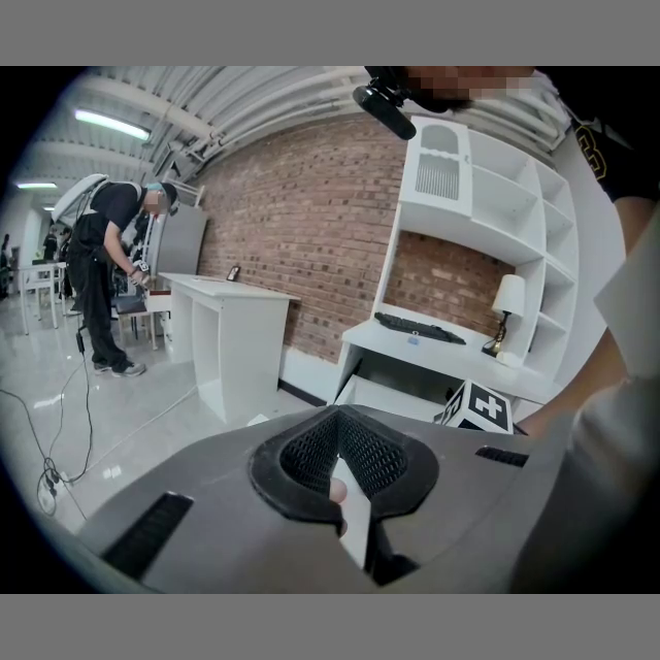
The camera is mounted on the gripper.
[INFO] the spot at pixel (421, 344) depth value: 37.3 cm
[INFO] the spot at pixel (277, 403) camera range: 103.4 cm
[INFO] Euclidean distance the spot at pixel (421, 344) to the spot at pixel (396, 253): 65.5 cm
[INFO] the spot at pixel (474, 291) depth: 68.2 cm
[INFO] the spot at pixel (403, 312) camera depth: 77.3 cm
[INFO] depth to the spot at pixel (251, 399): 87.1 cm
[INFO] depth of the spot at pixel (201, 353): 77.8 cm
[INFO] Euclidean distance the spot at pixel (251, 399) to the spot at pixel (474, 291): 146.6 cm
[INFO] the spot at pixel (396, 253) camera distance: 81.0 cm
